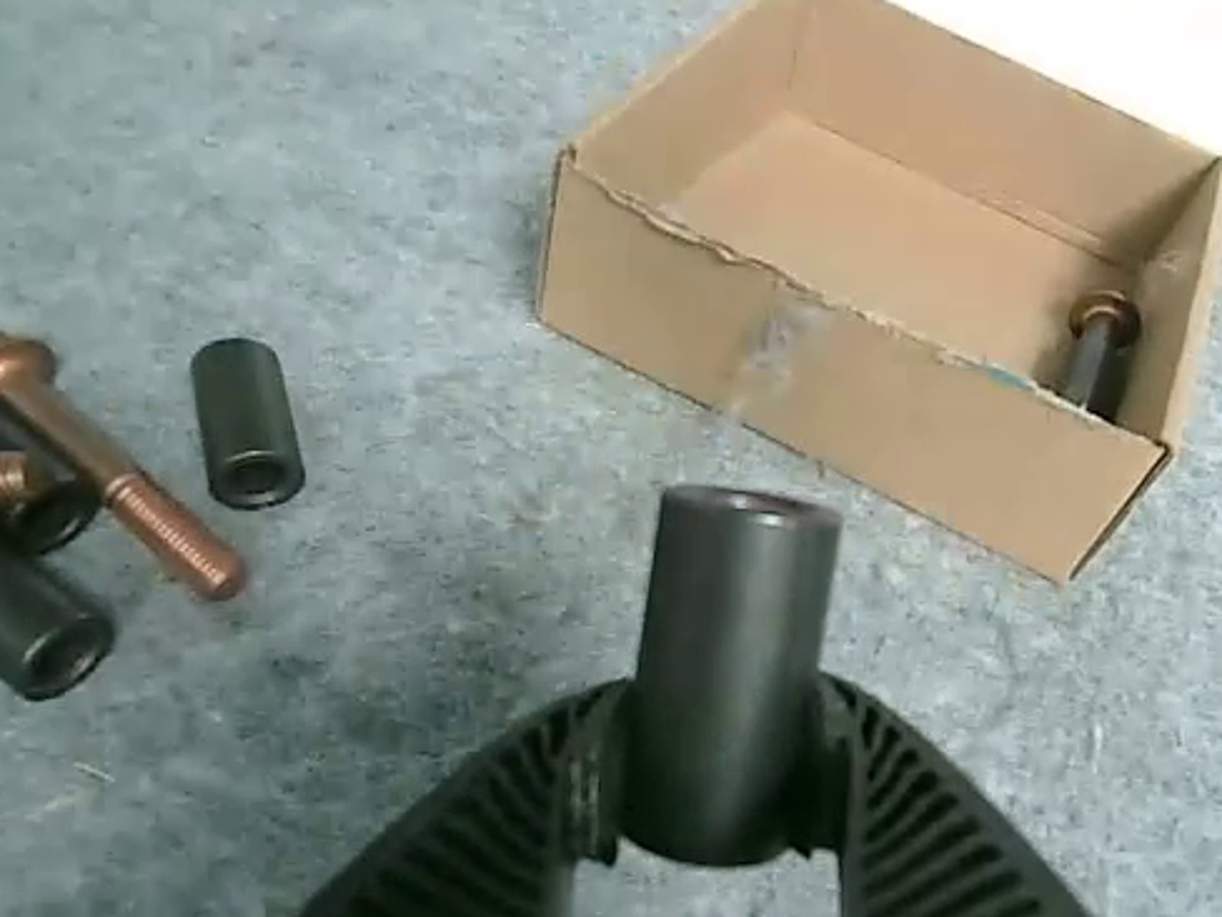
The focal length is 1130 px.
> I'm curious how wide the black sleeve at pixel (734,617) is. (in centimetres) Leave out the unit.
1.8
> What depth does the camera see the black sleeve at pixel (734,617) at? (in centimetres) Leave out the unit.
10.8
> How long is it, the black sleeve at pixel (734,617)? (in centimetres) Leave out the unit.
3.7
